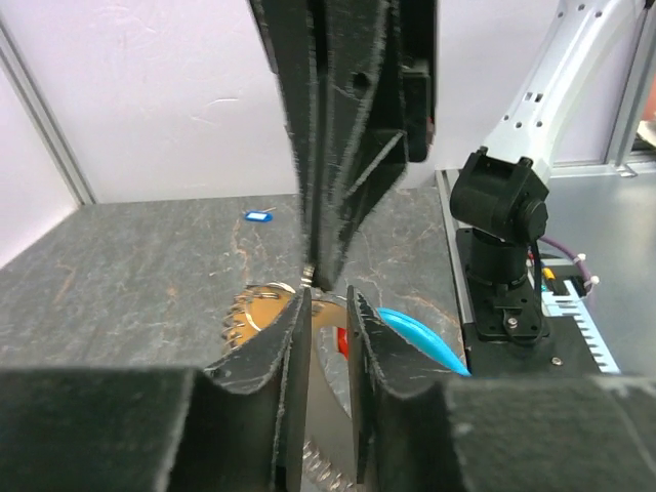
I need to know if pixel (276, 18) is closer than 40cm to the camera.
Yep
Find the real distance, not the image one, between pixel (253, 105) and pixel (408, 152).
571mm
